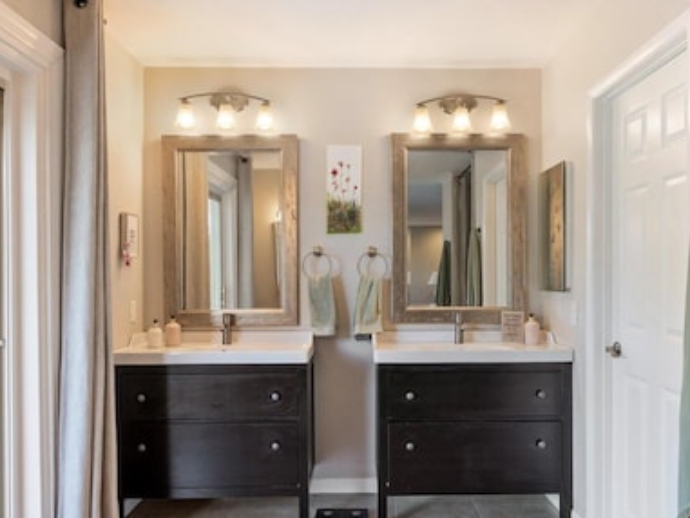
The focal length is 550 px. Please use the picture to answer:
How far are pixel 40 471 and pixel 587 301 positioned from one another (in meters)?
2.44

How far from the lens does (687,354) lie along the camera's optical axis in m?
1.60

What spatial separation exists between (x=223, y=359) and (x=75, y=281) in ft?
2.52

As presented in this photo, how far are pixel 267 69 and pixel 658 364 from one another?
2539 millimetres

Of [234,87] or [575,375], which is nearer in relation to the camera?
[575,375]

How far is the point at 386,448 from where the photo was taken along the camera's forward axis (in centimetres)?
270

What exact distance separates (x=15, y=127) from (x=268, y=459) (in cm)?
180

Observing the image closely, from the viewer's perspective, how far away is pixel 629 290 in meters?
2.32

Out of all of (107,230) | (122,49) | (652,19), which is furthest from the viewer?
(122,49)

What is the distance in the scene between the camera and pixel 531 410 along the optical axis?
2.70 m

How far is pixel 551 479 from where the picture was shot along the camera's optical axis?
2675 mm

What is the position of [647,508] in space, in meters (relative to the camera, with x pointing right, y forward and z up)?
(1.25, 2.18, -1.03)

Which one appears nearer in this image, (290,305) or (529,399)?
(529,399)

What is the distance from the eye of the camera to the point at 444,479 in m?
2.68

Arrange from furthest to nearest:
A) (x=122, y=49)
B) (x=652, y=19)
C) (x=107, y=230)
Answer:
1. (x=122, y=49)
2. (x=107, y=230)
3. (x=652, y=19)

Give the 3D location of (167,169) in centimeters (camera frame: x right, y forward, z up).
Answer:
(-101, 323, 51)

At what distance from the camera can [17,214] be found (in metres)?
2.20

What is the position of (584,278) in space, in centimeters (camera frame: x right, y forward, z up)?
(114, 258, -9)

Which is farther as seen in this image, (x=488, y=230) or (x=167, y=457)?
(x=488, y=230)

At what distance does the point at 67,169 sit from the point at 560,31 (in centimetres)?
241

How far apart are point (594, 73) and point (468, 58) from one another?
829mm

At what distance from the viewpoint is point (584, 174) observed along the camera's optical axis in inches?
103

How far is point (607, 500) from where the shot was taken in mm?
2466
